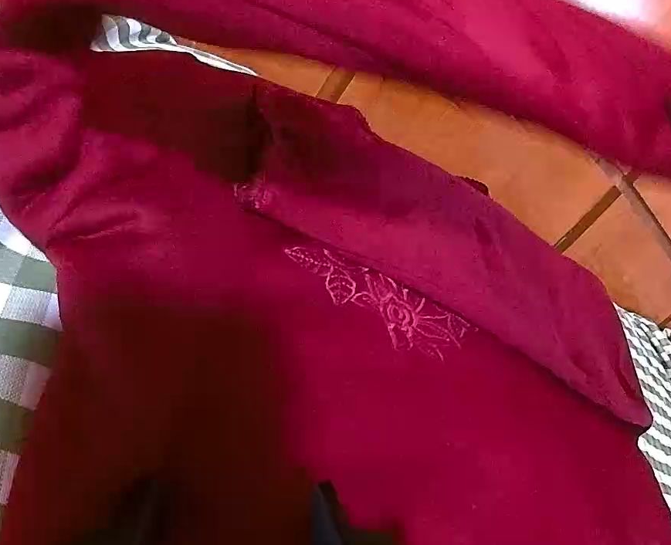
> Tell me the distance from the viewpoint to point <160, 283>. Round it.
roughly 14 cm
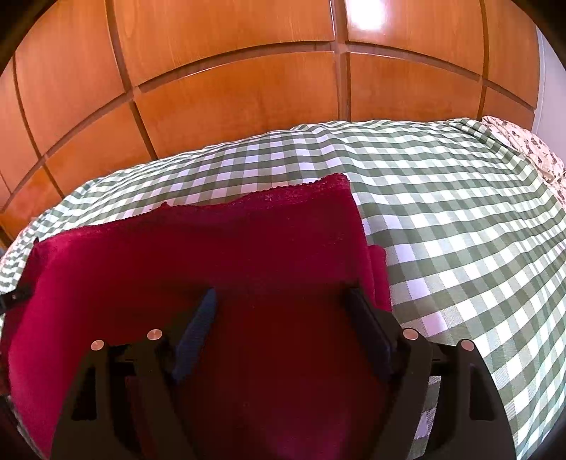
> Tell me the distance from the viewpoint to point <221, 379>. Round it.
roughly 9 cm
